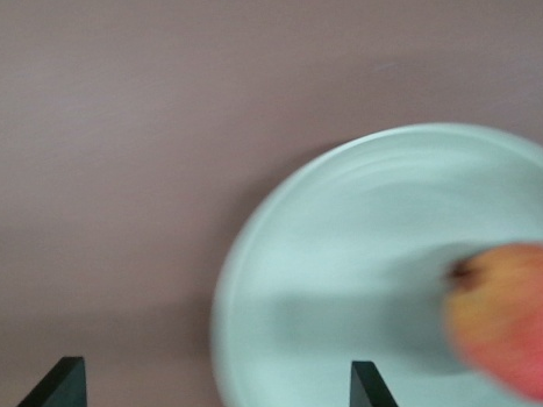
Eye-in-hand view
| the red fruit lateral offset from jaws | Right by 14 centimetres. |
| end effector tip to the mint green plate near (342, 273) distance | 12 centimetres. |
